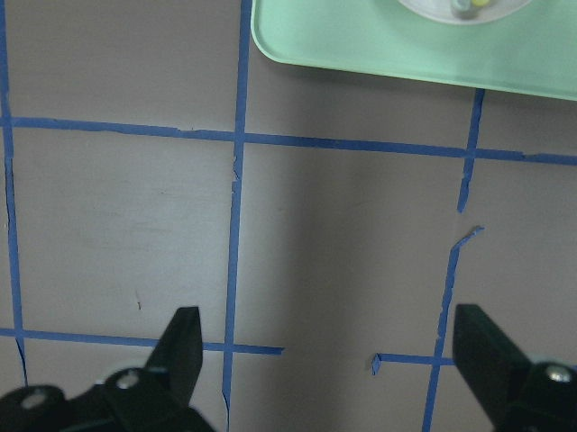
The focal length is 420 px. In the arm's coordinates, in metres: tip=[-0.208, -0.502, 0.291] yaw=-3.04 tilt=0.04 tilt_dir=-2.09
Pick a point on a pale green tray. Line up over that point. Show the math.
Pale green tray: pixel (521, 53)
Spot straight below the gripper: (307, 203)
Offset right in the picture ≈ 0.210 m
Offset up in the picture ≈ 0.145 m
Picture right, in the arm's axes = (cos(yaw), sin(yaw)) = (cos(-3.04), sin(-3.04)) = (-0.995, -0.101)
Picture up, in the arm's axes = (-sin(yaw), cos(yaw)) = (0.101, -0.995)
Move = offset right * picture right + offset up * picture up = 0.210 * (-0.995, -0.101) + 0.145 * (0.101, -0.995) = (-0.194, -0.165) m
Goal = tip + move = (-0.208, -0.502) + (-0.194, -0.165) = (-0.402, -0.667) m
Length of the move = sqrt((-0.194)^2 + (-0.165)^2) = 0.255 m
Already lined up (within 0.02 m)? 0.255 >= 0.02, so no
